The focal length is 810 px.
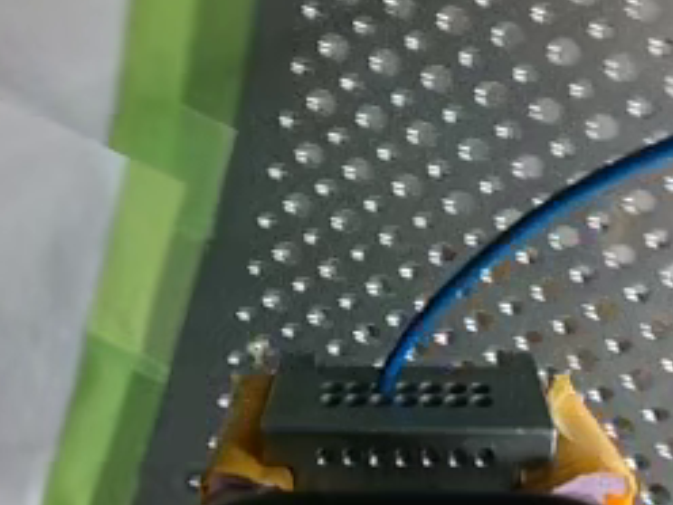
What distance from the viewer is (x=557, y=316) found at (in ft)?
0.963

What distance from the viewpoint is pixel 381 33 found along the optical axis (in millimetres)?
296

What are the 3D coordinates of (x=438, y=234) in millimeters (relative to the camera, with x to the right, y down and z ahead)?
(38, -7, 303)

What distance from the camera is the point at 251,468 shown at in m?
0.126

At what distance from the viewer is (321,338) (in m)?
0.325

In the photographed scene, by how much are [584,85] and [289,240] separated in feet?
0.408

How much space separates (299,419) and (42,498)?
30.6 cm

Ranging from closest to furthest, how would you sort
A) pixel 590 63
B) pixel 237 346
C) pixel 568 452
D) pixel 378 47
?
pixel 568 452 < pixel 590 63 < pixel 378 47 < pixel 237 346

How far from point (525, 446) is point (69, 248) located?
0.912ft

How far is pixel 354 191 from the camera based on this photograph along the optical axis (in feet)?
1.017

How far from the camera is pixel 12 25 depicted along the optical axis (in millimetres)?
345

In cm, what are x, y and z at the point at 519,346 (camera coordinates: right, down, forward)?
(6.9, 3.5, 30.1)

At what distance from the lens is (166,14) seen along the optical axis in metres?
0.321

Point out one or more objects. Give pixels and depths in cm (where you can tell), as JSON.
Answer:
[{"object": "connector", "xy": [408, 397], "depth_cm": 12.8}, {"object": "cable", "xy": [630, 166]}]

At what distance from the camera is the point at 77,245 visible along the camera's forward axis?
35.5 centimetres

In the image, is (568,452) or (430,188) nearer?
(568,452)

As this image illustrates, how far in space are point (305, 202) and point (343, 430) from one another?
20.0 centimetres
